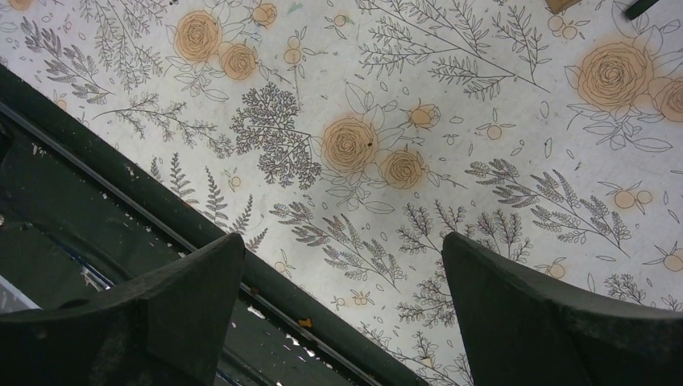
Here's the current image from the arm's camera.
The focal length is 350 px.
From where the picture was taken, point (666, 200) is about 8.3 inches away.
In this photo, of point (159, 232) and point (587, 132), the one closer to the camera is point (587, 132).
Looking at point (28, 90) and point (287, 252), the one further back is point (28, 90).
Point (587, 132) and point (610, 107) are 0.8 inches apart.
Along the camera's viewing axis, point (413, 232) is 9.5 inches out.
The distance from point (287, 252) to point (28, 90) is 10.9 inches.
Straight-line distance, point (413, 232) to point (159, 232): 8.0 inches.
